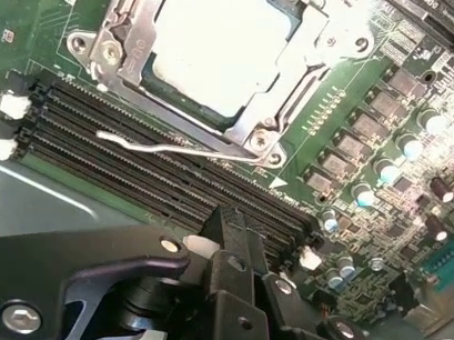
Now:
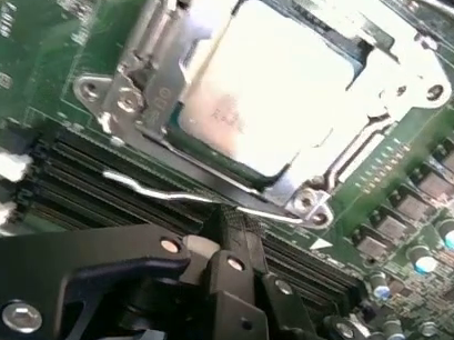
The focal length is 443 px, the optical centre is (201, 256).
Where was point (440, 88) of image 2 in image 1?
[364, 40]
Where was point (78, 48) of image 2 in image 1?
[69, 8]
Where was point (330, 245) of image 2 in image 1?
[285, 183]
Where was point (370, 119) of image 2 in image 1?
[308, 67]
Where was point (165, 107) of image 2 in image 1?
[141, 56]
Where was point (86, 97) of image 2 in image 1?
[76, 50]
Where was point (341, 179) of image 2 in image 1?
[289, 121]
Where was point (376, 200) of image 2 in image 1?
[322, 142]
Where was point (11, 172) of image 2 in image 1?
[15, 111]
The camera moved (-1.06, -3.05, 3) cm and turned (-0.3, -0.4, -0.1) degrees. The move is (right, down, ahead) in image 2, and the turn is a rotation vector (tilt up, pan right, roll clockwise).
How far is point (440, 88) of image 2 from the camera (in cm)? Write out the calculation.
Same point in image 1: (364, 40)
Lens distortion: small
Corrected for the turn = (364, 40) rotated by (0.3, 0.4, 0.1) degrees = (368, 37)
Shift in x = 368 - 440 = -72 px
Pixels from centre = 368 - 201 = 167 px
Depth = (focal length * move right - pixels from centre * move ahead) / shift = (443 * (-1.06) - 167 * 3) / (-72) = (-469.58 - 501) / (-72) = -970.58 / (-72) = 13.5 cm
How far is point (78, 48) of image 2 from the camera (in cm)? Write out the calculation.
Same point in image 1: (69, 8)
Lens distortion: small
Corrected for the turn = (69, 8) rotated by (0.3, 0.4, 0.1) degrees = (72, 5)
Shift in y = 5 - 48 = -43 px
Pixels from centre = 5 - 256 = -251 px
Depth = (focal length * move down - pixels from centre * move ahead) / shift = (443 * (-3.05) - (-251) * 3) / (-43) = (-1351.15 - (-753)) / (-43) = -598.15 / (-43) = 13.9 cm
